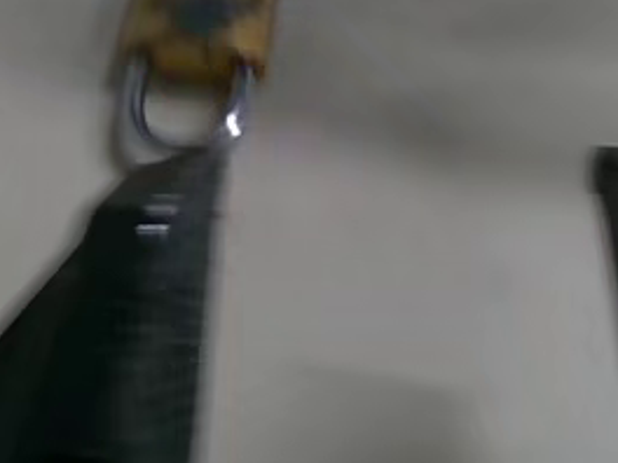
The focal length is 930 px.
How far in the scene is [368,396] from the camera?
114 millimetres

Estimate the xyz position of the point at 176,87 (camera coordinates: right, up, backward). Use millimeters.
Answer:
(-22, 24, -150)

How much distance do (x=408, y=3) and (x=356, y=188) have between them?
4.1cm

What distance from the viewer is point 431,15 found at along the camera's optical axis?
0.160m

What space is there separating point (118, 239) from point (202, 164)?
0.021 m

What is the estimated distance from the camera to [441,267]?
129 mm

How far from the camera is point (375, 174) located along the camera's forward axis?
5.60 inches

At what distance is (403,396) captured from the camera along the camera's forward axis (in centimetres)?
11.4

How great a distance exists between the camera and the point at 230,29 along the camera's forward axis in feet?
0.483

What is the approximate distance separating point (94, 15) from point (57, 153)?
0.029 metres

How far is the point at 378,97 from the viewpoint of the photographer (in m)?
0.151

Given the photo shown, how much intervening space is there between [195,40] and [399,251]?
48 mm

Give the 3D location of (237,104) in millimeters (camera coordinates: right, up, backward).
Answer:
(-11, 21, -147)

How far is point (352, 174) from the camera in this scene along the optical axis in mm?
142

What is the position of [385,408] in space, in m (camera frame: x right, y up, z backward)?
(0.009, -0.021, -0.114)

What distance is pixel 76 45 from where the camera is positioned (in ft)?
0.507
